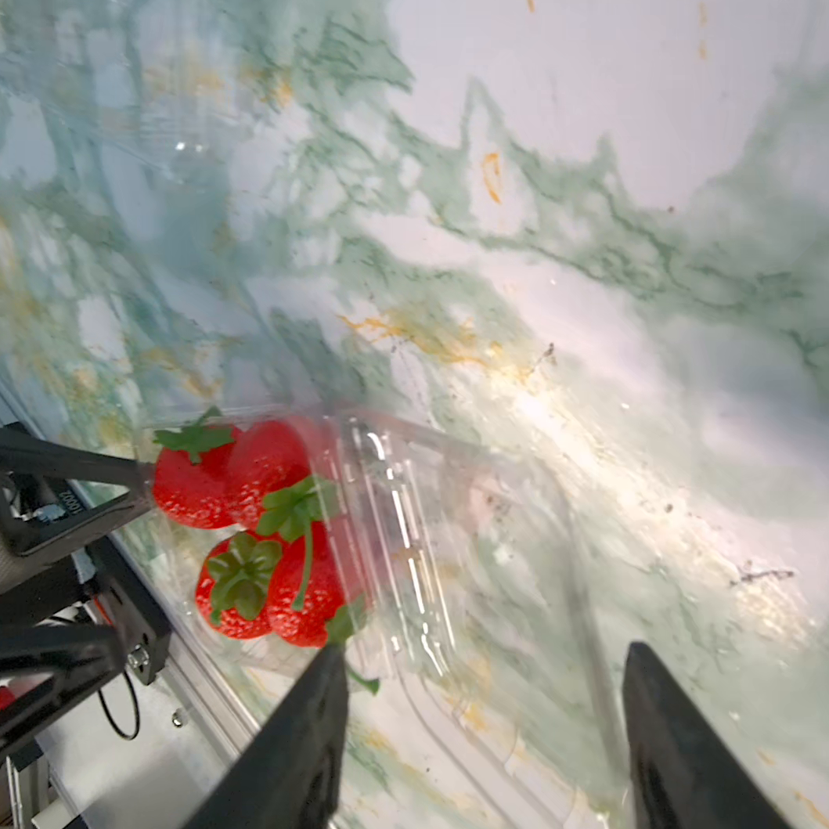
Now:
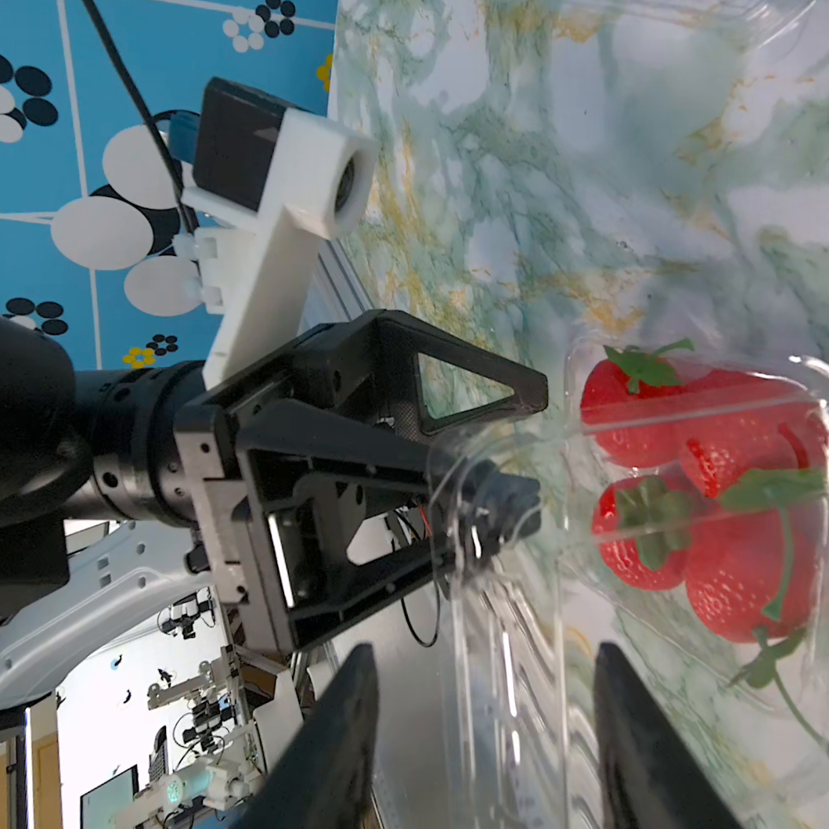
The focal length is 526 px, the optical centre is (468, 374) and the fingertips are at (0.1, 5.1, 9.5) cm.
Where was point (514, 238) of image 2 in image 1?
[115, 315]
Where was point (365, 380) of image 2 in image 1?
out of view
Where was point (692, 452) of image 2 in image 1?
[235, 496]
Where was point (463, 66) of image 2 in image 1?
[32, 144]
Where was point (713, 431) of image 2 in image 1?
[246, 473]
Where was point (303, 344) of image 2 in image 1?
out of view
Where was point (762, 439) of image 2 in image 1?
[276, 469]
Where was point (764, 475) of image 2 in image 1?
[279, 496]
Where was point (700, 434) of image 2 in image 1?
[239, 479]
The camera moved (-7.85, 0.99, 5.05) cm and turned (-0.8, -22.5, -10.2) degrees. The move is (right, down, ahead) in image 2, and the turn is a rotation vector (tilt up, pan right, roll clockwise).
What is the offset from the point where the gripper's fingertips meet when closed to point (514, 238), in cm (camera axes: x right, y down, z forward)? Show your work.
Same point in image 1: (115, 315)
Lens distortion: small
Without the rotation = (115, 315) rotated by (0.8, 22.5, 10.2) degrees = (374, 281)
Shift in x = 374 − 514 = -140 px
Pixels from centre = 374 − 468 = -94 px
Depth = (focal length × move right − pixels from centre × move ahead) ÷ shift = (526 × (-7.85) − (-94) × 5.05) ÷ (-140) = (-4129.1 − (-474.7)) ÷ (-140) = -3654.4 ÷ (-140) = 26.1 cm
Right of the camera ≈ 2.3 cm
Down from the camera ≈ -6.3 cm
Offset = (right, down, depth) − fingertips = (2.3, -6.3, 26.1) − (0.1, 5.1, 9.5) = (2.2, -11.4, 16.6) cm
Would closing now pinch that exact spot? no
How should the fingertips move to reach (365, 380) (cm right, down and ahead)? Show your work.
Same point in image 1: out of view, so can't triangulate
Depth by eye ≈ 22.1 cm
Right of the camera = (x − centre x) × depth ÷ focal length = (365 − 468) × 22.1 ÷ 526 = -4.3 cm
Down from the camera = (y − centre y) × depth ÷ focal length = (380 − 374) × 22.1 ÷ 526 = 0.3 cm
Offset = (right, down, depth) − fingertips = (-4.3, 0.3, 22.1) − (0.1, 5.1, 9.5) = (-4.4, -4.8, 12.6) cm
Would closing now pinch that exact spot? no
